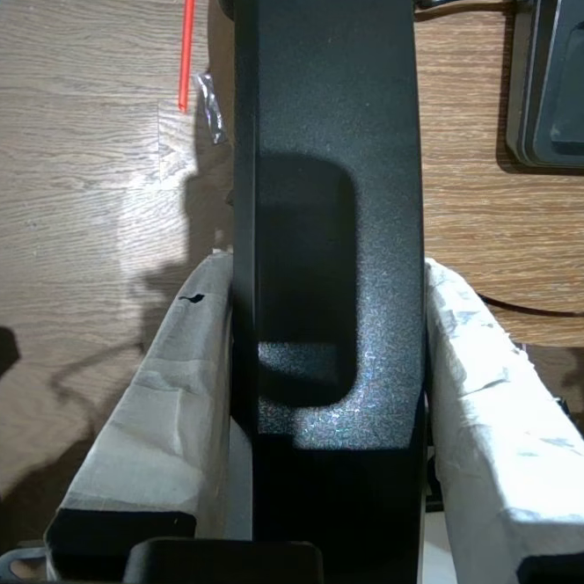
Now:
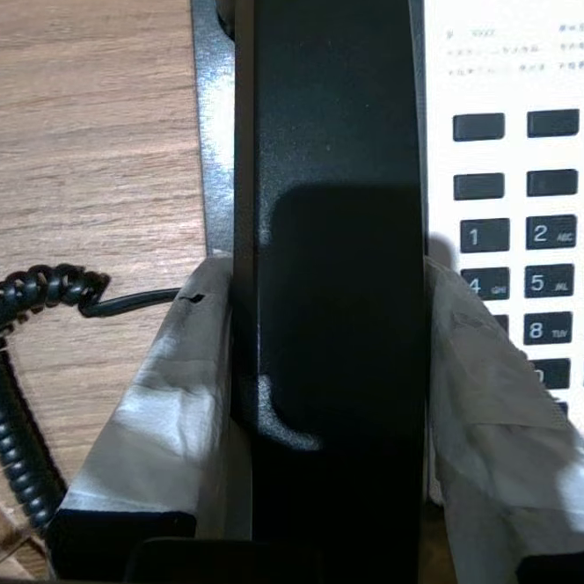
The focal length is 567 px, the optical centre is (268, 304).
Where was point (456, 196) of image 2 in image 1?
out of view
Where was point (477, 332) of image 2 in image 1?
on the gripper
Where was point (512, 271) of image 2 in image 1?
out of view
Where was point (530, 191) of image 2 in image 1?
out of view
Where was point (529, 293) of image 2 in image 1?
out of view
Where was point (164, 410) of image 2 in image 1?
on the gripper
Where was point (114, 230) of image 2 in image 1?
out of view
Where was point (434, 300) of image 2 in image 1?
on the gripper
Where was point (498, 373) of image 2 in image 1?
on the gripper
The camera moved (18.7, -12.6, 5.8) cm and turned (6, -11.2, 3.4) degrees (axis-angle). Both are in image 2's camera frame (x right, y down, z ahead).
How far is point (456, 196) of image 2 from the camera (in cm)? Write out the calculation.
Match in image 1: out of view, so can't triangulate
Depth ≈ 16.6 cm
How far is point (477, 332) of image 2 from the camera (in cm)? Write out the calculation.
Match in image 1: it moves with the camera, so can't triangulate
Depth ≈ 9.0 cm
